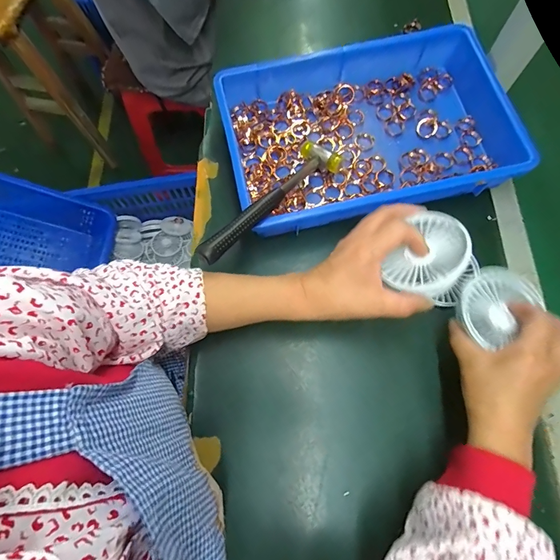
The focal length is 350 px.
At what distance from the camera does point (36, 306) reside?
0.205 metres

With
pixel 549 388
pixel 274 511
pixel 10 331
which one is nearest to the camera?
pixel 10 331

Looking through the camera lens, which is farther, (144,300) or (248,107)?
(248,107)

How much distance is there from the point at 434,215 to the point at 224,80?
33.7 centimetres

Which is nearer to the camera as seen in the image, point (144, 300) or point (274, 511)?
point (144, 300)

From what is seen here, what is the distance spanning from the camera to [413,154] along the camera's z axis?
1.577 feet

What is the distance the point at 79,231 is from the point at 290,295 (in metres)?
0.811

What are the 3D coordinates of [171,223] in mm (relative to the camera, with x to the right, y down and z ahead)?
(-317, -164, 1008)

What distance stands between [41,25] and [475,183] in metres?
1.454

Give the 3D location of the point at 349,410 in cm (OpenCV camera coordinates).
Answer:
(8.6, 16.1, 42.9)

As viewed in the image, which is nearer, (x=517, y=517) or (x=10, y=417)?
(x=10, y=417)

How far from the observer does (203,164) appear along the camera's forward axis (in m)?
0.505

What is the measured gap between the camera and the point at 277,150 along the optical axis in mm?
492

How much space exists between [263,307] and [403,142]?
0.329 meters

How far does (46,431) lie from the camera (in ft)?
0.609

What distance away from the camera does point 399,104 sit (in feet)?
1.670

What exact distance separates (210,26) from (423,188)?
56.8 cm

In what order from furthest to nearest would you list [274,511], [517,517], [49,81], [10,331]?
[49,81], [274,511], [517,517], [10,331]

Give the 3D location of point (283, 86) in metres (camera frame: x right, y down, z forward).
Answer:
(0.005, -0.282, 0.504)

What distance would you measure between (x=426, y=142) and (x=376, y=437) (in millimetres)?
401

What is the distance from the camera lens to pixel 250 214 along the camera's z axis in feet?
1.271

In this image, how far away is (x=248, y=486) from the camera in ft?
1.364

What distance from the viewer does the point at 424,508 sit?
30.3 centimetres
